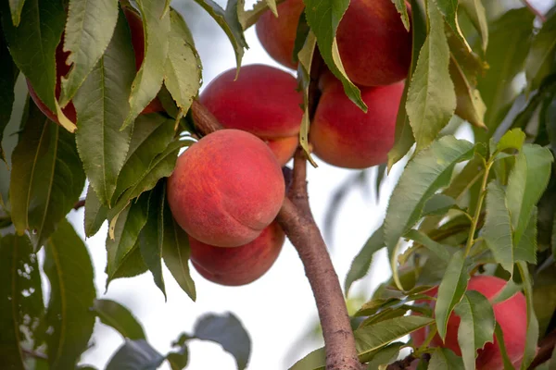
How much is the distance from the green leaf at column 107, row 114 to the partially hidden peach at column 66, row 69? [cm] Digits only. 6.5
How much is the distance from the surface at column 114, row 163 to the surface at column 317, row 116? [cm] Digits only. 23.1
How much is the distance from the surface at column 184, row 207 to the surface at column 226, row 187? [cm] Digits only. 2.9
Camera distance of the surface at column 184, row 207? [cm] Digits only. 71.3
When you look at this photo, can you tell me which of the two, the green leaf at column 107, row 114 or the surface at column 317, row 116, is positioned farther away from the camera that took it? surface at column 317, row 116
In this photo, does the partially hidden peach at column 66, row 69 lie less than 40 cm from the point the shot was taken from? Answer yes or no. no
How far does the surface at column 114, row 163 lie from the point of view of this shot? [cm] Digits only. 64.0
